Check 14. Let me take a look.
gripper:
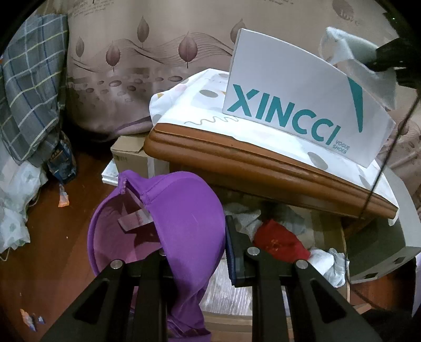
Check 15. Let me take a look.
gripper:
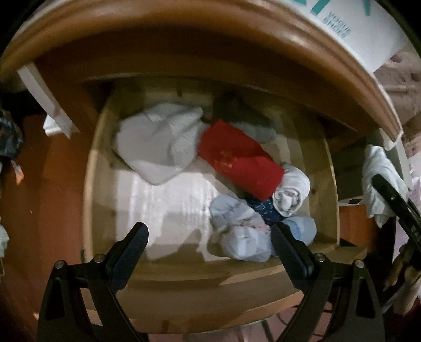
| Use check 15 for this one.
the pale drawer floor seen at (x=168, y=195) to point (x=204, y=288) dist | 129 mm |
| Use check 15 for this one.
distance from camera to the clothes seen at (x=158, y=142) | 186 mm |
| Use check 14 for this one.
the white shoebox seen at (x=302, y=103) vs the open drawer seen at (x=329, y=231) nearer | The white shoebox |
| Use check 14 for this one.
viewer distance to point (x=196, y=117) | 169 mm |
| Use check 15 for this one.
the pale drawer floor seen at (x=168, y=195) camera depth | 216 mm |
